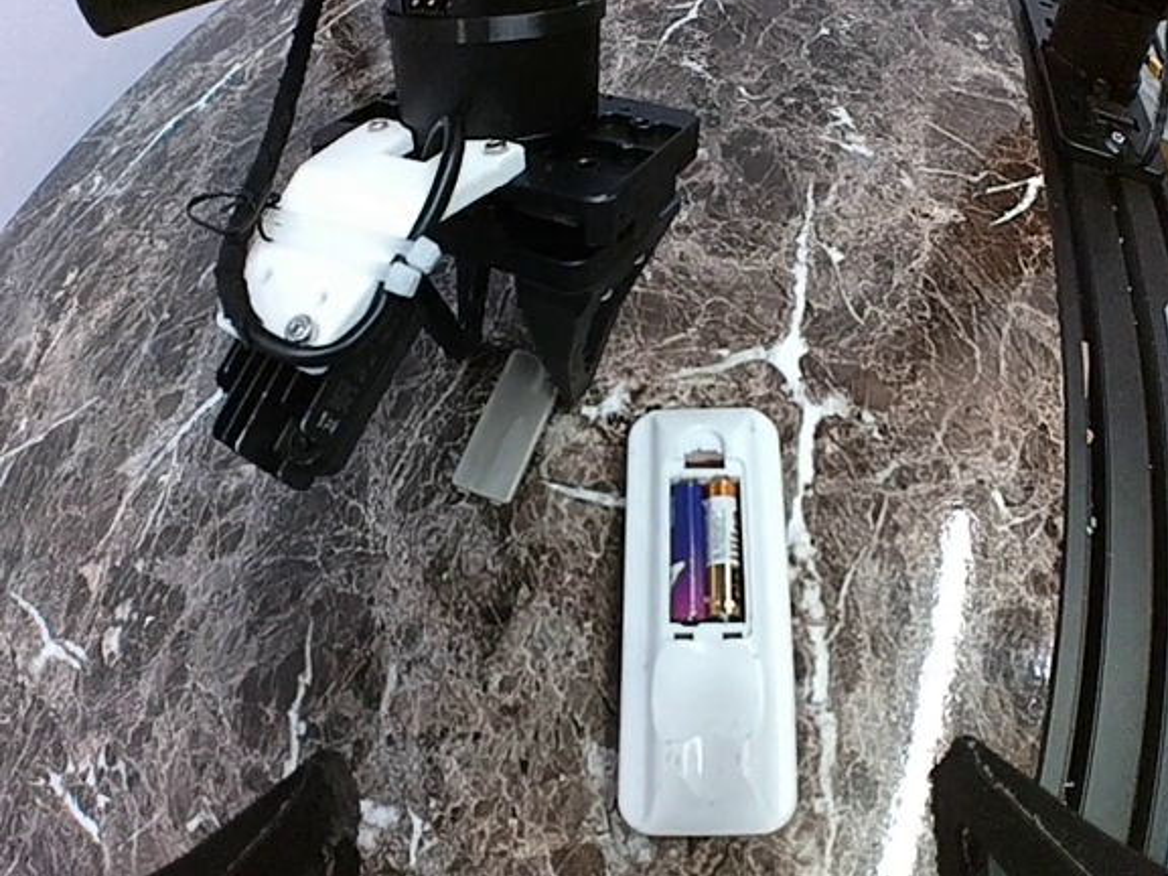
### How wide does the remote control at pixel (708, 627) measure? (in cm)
4.8 cm

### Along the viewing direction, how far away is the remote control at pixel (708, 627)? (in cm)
18.7 cm

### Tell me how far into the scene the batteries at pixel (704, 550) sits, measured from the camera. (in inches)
7.9 in

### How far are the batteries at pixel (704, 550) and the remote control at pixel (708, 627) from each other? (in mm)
23 mm

